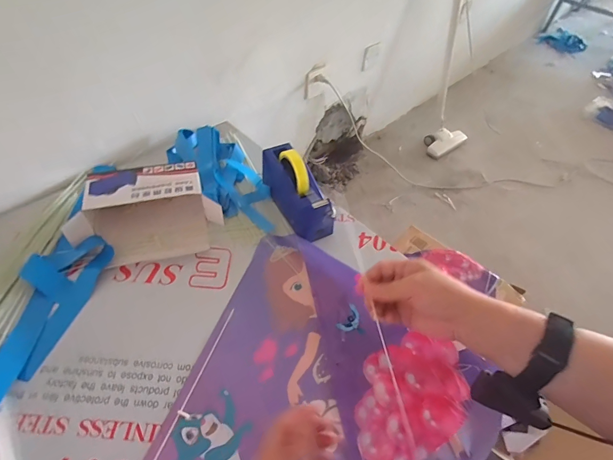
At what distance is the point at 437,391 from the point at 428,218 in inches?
37.59

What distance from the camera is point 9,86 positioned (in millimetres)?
711

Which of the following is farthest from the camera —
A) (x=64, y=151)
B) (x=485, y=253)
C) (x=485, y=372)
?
(x=485, y=253)

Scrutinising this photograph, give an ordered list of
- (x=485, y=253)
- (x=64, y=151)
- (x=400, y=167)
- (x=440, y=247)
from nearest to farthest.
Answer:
1. (x=64, y=151)
2. (x=440, y=247)
3. (x=485, y=253)
4. (x=400, y=167)

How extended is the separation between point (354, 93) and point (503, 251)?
2.653 feet

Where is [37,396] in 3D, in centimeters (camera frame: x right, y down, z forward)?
(-38.3, 23.7, 50.2)

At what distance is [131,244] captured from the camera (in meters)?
0.672

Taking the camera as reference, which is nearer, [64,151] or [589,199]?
[64,151]

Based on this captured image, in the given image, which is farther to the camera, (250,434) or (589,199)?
(589,199)

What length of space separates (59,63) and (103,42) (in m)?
0.099

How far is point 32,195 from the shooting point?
0.748m

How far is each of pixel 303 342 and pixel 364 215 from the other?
34.53 inches

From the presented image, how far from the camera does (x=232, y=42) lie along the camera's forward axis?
0.891 metres

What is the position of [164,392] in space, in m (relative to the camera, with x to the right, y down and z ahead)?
(-0.207, 0.238, 0.519)

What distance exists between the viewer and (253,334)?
1.896 ft

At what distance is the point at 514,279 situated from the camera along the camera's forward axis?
1292 millimetres

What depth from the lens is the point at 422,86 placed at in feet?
5.055

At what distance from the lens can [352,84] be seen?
1354mm

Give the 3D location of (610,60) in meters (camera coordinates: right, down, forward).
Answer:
(1.806, -1.004, 2.170)

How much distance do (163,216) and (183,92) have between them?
35.6 centimetres

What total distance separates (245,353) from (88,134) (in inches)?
24.20

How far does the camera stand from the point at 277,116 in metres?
1.125

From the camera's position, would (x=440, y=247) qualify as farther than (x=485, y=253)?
No
